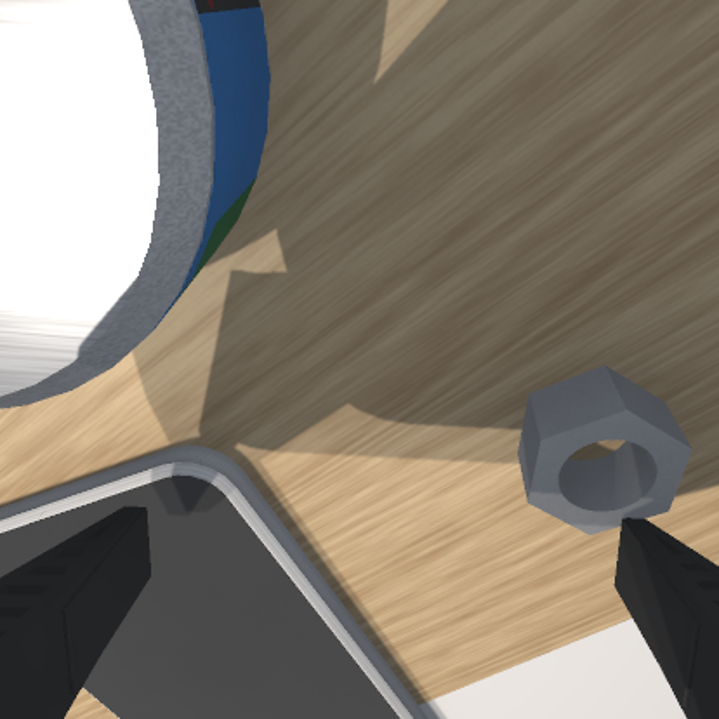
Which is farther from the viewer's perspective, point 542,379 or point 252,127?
point 542,379

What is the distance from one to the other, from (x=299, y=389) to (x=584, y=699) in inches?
4.88

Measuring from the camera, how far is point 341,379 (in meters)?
0.114

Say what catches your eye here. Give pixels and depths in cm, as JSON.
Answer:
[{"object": "phone", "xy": [221, 629], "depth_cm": 14.6}, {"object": "nut", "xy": [606, 476], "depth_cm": 11.4}]

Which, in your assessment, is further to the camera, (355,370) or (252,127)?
(355,370)

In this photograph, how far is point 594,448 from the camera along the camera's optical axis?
11.8cm

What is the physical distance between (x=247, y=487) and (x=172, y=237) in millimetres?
73

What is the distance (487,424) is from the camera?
0.383 feet

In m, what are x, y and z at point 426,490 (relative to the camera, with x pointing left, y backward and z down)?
(-0.014, -0.128, 0.028)

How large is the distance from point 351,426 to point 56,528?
6.7cm

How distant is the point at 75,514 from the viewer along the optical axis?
0.128 metres

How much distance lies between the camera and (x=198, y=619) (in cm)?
14.4

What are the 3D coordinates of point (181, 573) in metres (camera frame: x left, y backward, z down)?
(0.039, -0.136, 0.047)

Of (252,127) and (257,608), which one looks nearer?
(252,127)

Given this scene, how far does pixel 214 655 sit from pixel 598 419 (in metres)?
0.111

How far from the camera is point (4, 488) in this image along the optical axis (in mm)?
138

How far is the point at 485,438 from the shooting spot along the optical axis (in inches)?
4.67

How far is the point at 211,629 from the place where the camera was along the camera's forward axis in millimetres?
146
